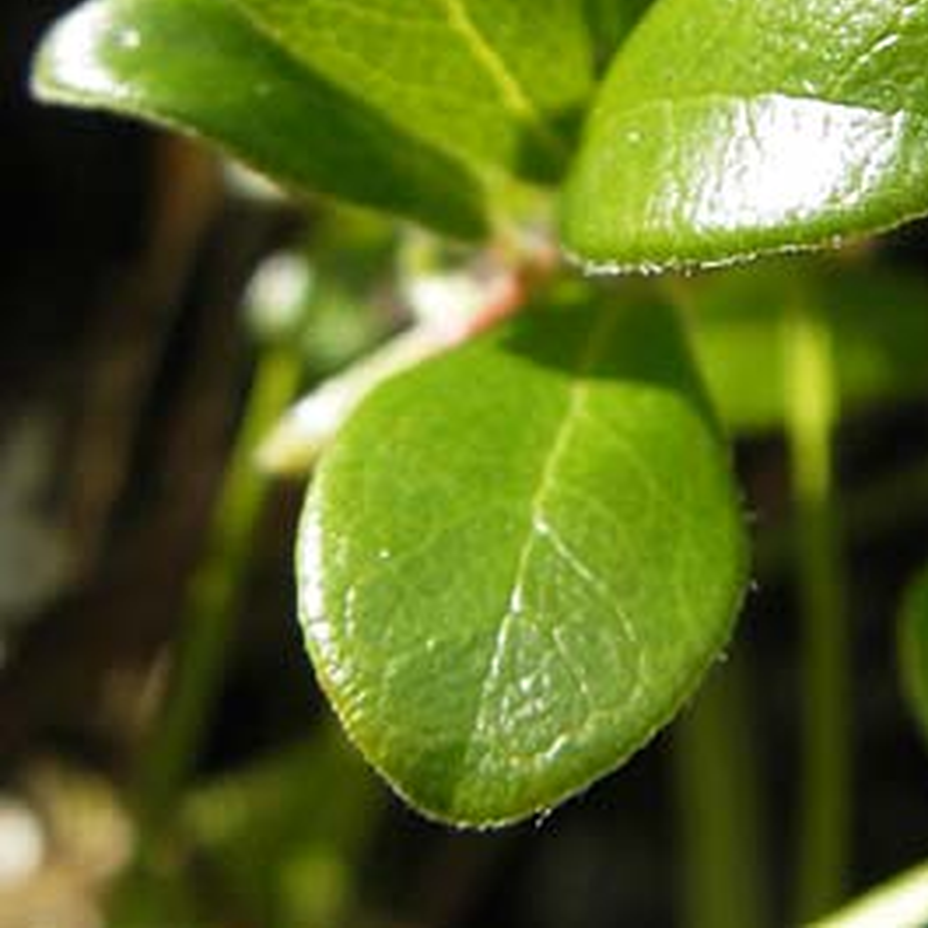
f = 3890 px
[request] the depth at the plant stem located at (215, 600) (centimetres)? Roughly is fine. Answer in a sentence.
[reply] The photo places the plant stem located at (215, 600) at a depth of 13 centimetres.
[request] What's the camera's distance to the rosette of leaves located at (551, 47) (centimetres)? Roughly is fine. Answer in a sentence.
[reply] The rosette of leaves located at (551, 47) has a depth from the camera of 11 centimetres.
